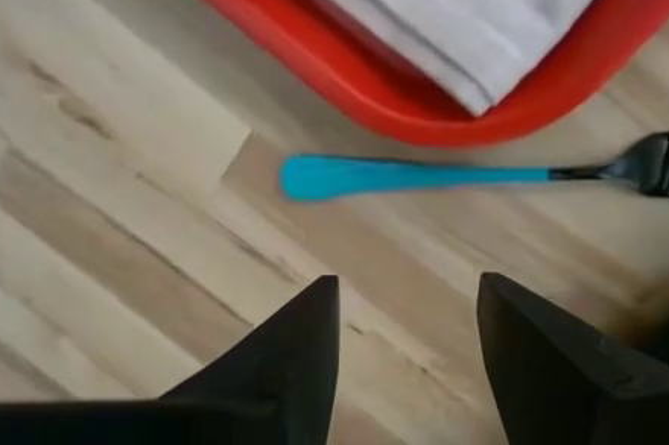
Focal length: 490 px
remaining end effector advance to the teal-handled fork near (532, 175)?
0.095 m.

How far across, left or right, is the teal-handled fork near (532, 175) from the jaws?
Right 0.058 m.

